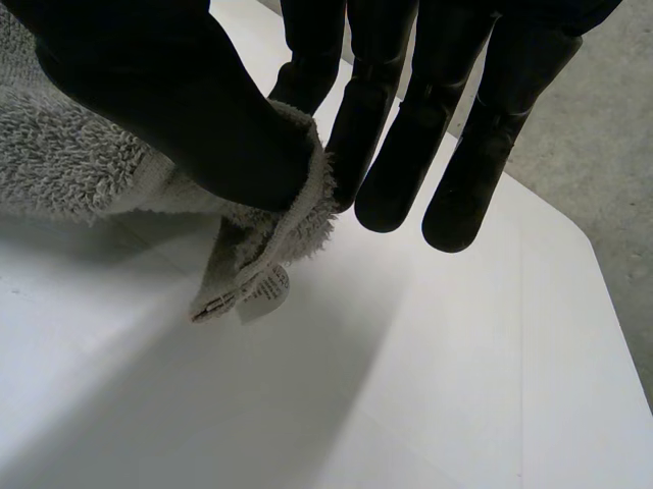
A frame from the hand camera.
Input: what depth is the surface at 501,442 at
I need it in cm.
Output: Roughly 20.7cm.
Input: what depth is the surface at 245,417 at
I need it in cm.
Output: Roughly 14.8cm.
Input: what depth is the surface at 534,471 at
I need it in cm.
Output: Roughly 20.6cm.
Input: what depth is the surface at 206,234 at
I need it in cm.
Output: Roughly 20.6cm.
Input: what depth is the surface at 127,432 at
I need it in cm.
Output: Roughly 12.7cm.
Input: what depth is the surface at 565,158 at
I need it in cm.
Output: Roughly 58.7cm.
